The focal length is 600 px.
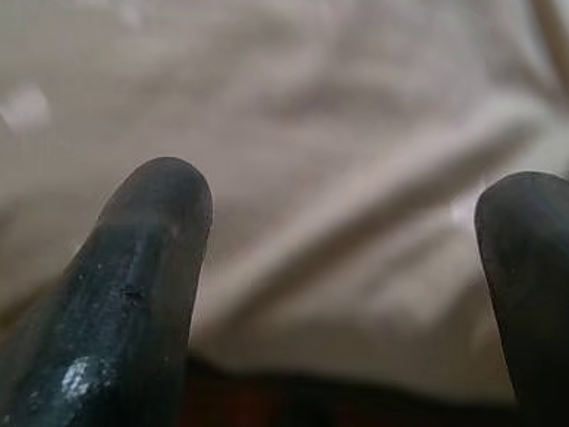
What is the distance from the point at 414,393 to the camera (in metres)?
0.294

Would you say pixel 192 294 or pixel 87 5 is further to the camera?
pixel 87 5

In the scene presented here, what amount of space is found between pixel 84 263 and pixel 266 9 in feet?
0.749

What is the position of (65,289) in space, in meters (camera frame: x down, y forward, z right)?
(0.008, 0.066, -0.024)

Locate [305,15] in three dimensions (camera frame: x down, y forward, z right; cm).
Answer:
(-9.3, 27.2, 1.0)

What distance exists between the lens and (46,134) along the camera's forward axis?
0.873 ft

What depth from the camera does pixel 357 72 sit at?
0.878 ft

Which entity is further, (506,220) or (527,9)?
(527,9)

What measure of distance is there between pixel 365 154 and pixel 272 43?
6.8 cm

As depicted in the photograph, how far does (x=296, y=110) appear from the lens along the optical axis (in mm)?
266

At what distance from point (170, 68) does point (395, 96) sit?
0.341 ft

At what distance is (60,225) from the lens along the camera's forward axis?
26.5 centimetres

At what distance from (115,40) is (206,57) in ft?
0.143

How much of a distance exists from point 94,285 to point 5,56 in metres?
0.248

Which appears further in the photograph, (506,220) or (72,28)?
(72,28)

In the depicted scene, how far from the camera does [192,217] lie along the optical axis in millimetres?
94

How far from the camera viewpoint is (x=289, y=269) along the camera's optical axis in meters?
0.258

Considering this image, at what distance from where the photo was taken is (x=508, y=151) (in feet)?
0.849

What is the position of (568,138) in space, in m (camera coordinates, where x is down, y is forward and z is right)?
(-0.033, 0.257, 0.126)

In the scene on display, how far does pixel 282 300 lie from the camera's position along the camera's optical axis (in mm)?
262

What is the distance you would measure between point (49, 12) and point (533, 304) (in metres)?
0.265
